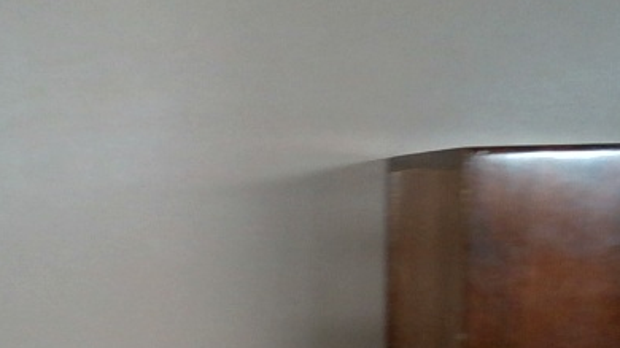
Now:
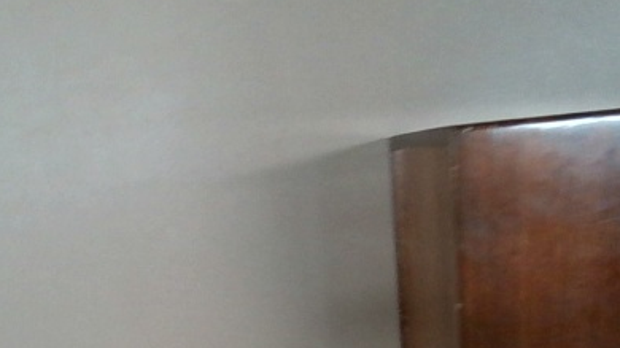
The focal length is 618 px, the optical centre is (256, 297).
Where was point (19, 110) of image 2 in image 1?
[2, 100]
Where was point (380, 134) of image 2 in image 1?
[378, 154]
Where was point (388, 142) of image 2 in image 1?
[386, 162]
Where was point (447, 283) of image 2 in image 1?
[448, 312]
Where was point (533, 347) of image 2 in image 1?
out of view
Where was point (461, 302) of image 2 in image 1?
[464, 333]
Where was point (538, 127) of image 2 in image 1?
[553, 156]
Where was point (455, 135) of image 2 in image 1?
[468, 158]
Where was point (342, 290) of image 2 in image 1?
[329, 311]
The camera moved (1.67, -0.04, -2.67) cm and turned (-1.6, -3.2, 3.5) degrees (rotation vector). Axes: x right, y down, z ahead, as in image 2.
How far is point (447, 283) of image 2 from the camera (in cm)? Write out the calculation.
In image 1: (448, 312)
Lens distortion: small
With the camera's turn undone = (448, 312) rotated by (1.6, 3.2, -3.5) degrees = (487, 282)
Disparity in x = 487 − 447 = 40 px
Pixels from centre = 487 − 256 = 231 px
Depth = (focal length × move right − pixels from centre × move ahead) / disparity = (618 × 1.67 − 231 × (-2.67)) / 40 = (1032.06 − (-616.77)) / 40 = 1648.83 / 40 = 41.2 cm
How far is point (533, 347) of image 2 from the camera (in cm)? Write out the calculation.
In image 1: out of view, so can't triangulate
Depth ≈ 40.2 cm
